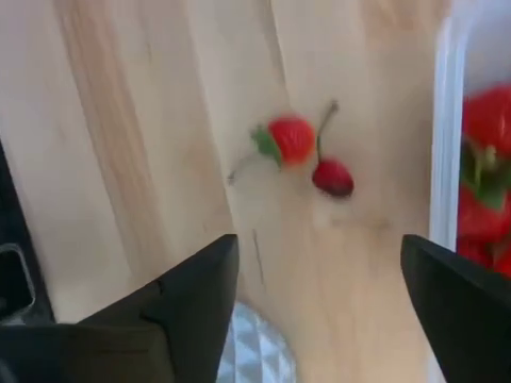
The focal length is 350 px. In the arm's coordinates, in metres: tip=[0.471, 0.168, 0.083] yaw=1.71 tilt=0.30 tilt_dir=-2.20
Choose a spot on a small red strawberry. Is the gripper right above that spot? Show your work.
Small red strawberry: at (290, 138)
Spot straight below the gripper: (350, 202)
Error right in the image ≈ -0.030 m
Error up in the image ≈ 0.034 m
Image right, in the arm's axes = (cos(yaw), sin(yaw)) = (cos(1.71), sin(1.71)) = (-0.139, 0.990)
Image up, in the arm's axes = (-sin(yaw), cos(yaw)) = (-0.990, -0.139)
Move = error right × image right + error up × image up = -0.030 × (-0.139, 0.990) + 0.034 × (-0.990, -0.139) = (-0.029, -0.034) m
Goal = tip + move = (0.471, 0.168) + (-0.029, -0.034) = (0.442, 0.134) m
Length of the move = √((-0.029)² + (-0.034)²) = 0.045 m
Lined up (within 0.02 m)? 0.045 ≥ 0.02, so no
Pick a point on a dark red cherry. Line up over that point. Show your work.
Dark red cherry: at (332, 177)
Spot straight below the gripper: (350, 202)
Error right in the image ≈ -0.008 m
Error up in the image ≈ 0.015 m
Image right, in the arm's axes = (cos(yaw), sin(yaw)) = (cos(1.71), sin(1.71)) = (-0.139, 0.990)
Image up, in the arm's axes = (-sin(yaw), cos(yaw)) = (-0.990, -0.139)
Move = error right × image right + error up × image up = -0.008 × (-0.139, 0.990) + 0.015 × (-0.990, -0.139) = (-0.014, -0.010) m
Goal = tip + move = (0.471, 0.168) + (-0.014, -0.010) = (0.457, 0.158) m
Length of the move = √((-0.014)² + (-0.010)²) = 0.017 m
Lined up before the move (within 0.02 m)? 0.017 < 0.02, so yes
